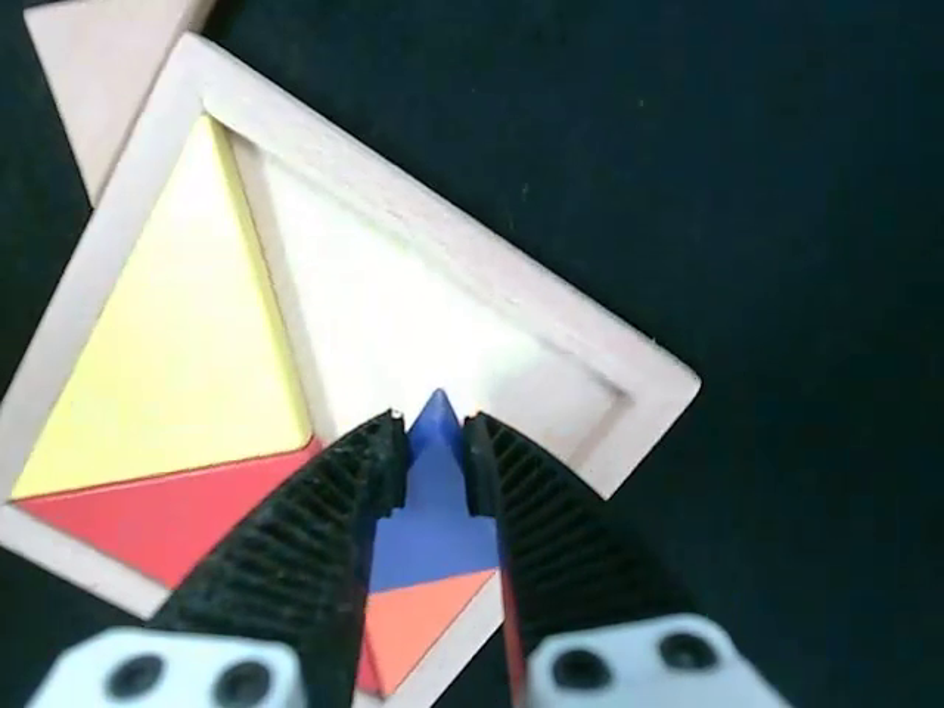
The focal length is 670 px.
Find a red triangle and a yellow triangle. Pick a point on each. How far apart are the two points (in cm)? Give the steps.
Red triangle: at (164, 518), depth ≈ 16.0 cm
Yellow triangle: at (177, 354), depth ≈ 15.0 cm
Offset across the image ≈ 4.0 cm
Depth offset = 16.0 − 15.0 = 1.0 cm
Distance = √(offset across the image² + depth offset²) = √(4.0² + 1.0²) = 4.1 cm
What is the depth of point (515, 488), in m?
0.109
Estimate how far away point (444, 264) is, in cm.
14.6
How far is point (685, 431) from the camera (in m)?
0.163
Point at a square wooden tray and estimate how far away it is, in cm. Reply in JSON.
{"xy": [443, 223], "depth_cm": 14.2}
